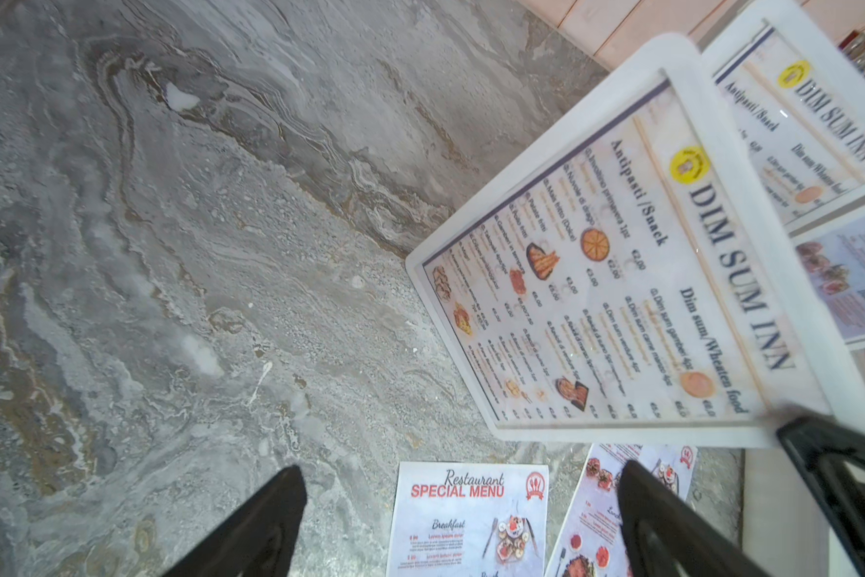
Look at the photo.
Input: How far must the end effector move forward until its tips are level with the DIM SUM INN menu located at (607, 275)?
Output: Still 93 mm.
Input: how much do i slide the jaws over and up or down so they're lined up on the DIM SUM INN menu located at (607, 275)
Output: Shift it 77 mm right and 18 mm up.
